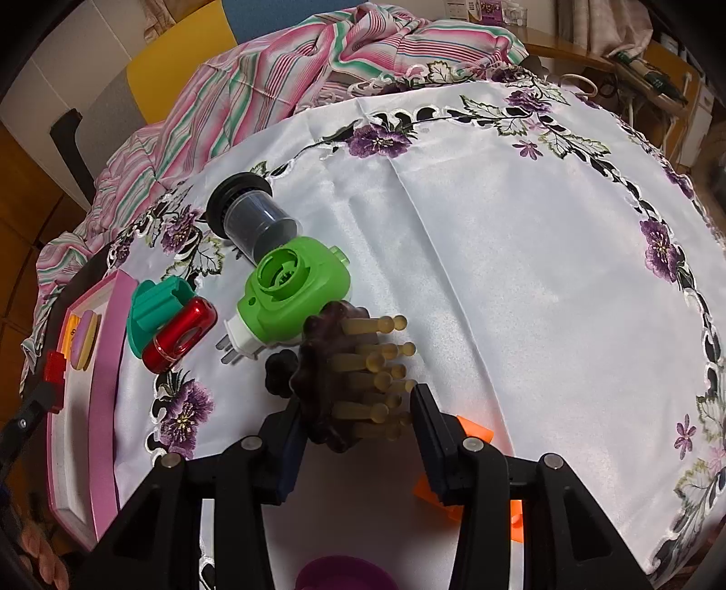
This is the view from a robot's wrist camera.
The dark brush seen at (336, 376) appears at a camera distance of 10 centimeters.
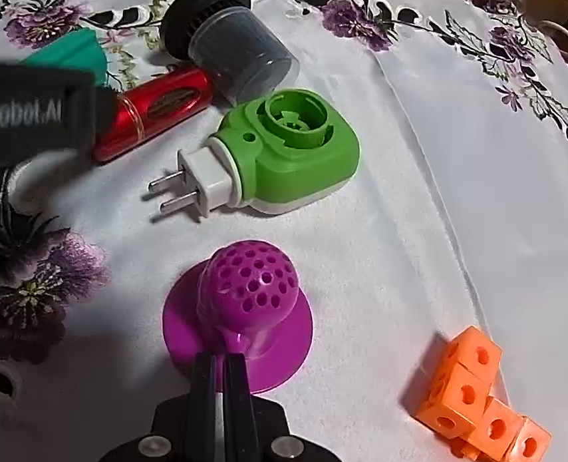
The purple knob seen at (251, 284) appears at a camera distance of 12 centimeters.
